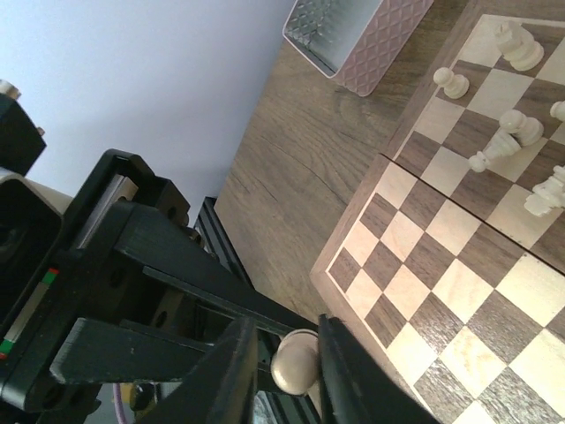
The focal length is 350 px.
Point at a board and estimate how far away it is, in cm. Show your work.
Location: (462, 308)
Opposite edges: (410, 388), (509, 239)
Size in the image = √((509 − 410)² + (388 − 239)²) = 179 px
Actual size ≈ 12.1 cm
Distance = focal length × actual size / size in the image = 350 × 12.1 / 179 = 23.7 cm
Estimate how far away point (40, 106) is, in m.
0.53
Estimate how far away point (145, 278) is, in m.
0.14
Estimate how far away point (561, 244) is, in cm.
18.3
